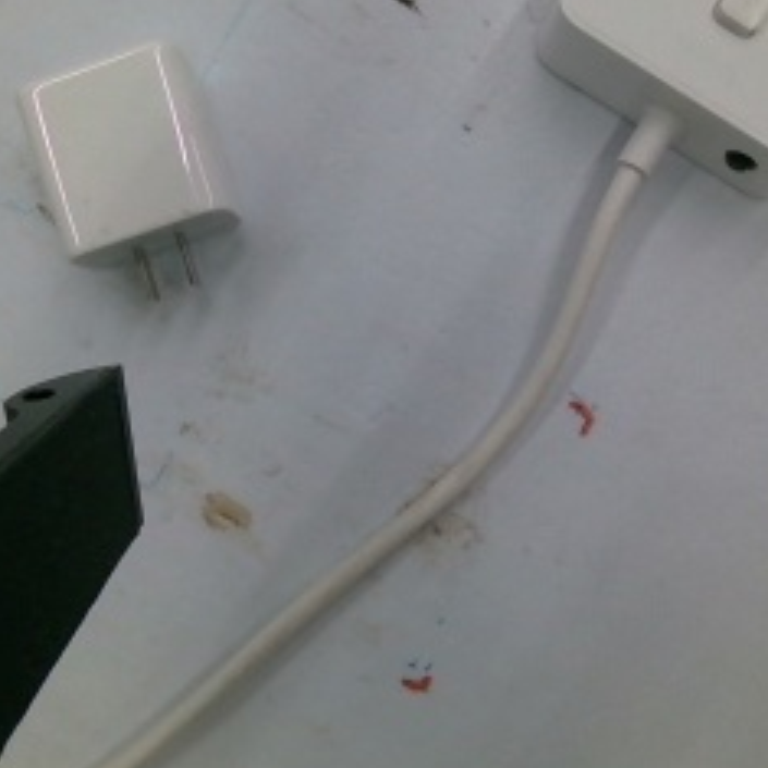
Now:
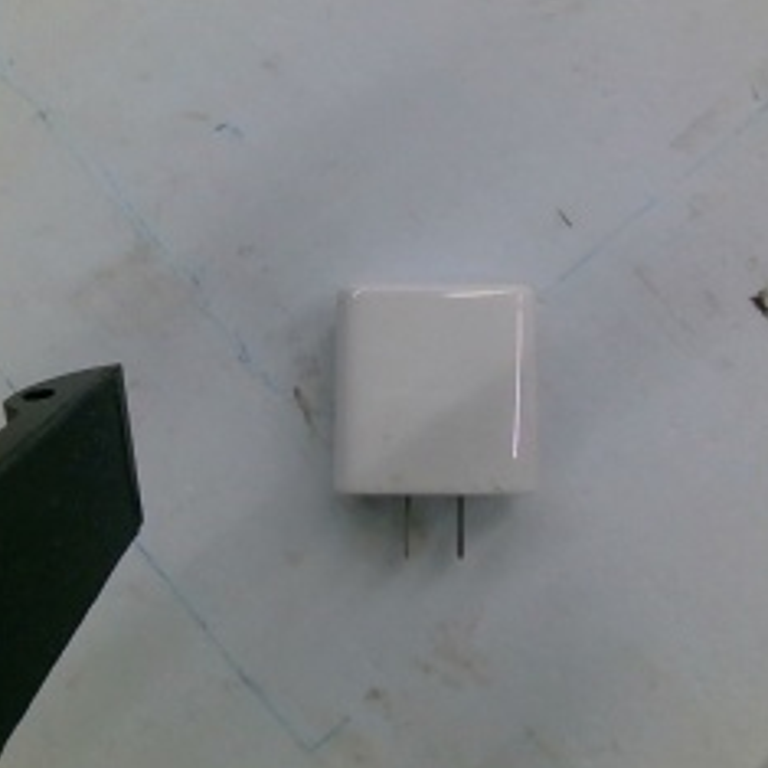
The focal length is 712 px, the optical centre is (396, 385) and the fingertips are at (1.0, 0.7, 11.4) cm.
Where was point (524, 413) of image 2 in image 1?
[186, 139]
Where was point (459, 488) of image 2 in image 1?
[157, 222]
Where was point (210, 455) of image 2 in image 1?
out of view
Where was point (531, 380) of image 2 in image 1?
[188, 113]
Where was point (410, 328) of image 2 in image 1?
[80, 106]
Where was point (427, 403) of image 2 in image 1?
[113, 163]
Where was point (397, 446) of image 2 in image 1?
[96, 205]
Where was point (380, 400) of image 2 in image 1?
[72, 172]
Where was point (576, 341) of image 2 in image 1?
[256, 84]
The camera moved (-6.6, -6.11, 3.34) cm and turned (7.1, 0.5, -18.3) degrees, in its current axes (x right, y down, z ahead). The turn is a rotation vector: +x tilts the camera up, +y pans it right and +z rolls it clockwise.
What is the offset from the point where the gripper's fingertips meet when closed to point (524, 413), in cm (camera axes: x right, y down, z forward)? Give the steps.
Match in image 1: (186, 139)
Lens distortion: small
Corrected for the turn = (186, 139) rotated by (-7.1, -0.5, 18.3) degrees = (259, 181)
Disparity in x = 259 - 524 = -265 px
Pixels from centre = 259 - 396 = -137 px
Depth = (focal length * move right - pixels from centre * move ahead) / disparity = (712 * (-6.6) - (-137) * 3.34) / (-265) = (-4699.2 - (-457.58)) / (-265) = -4241.62 / (-265) = 16.0 cm
Right of the camera = (x - centre x) * depth / focal length = (524 - 396) * 16.0 / 712 = 2.9 cm
Down from the camera = (y - centre y) * depth / focal length = (413 - 385) * 16.0 / 712 = 0.6 cm
Offset = (right, down, depth) - fingertips = (2.9, 0.6, 16.0) - (1.0, 0.7, 11.4) = (1.9, -0.1, 4.6) cm
Between the fingers? no
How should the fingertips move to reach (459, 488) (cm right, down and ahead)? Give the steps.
Match in image 1: (157, 222)
Lens distortion: small
Corrected for the turn = (157, 222) rotated by (-7.1, -0.5, 18.3) degrees = (205, 245)
Disparity in x = 205 - 459 = -254 px
Pixels from centre = 205 - 396 = -191 px
Depth = (focal length * move right - pixels from centre * move ahead) / disparity = (712 * (-6.6) - (-191) * 3.34) / (-254) = (-4699.2 - (-637.94)) / (-254) = -4061.26 / (-254) = 16.0 cm
Right of the camera = (x - centre x) * depth / focal length = (459 - 396) * 16.0 / 712 = 1.4 cm
Down from the camera = (y - centre y) * depth / focal length = (488 - 385) * 16.0 / 712 = 2.3 cm
Offset = (right, down, depth) - fingertips = (1.4, 2.3, 16.0) - (1.0, 0.7, 11.4) = (0.4, 1.6, 4.6) cm
Between the fingers? no
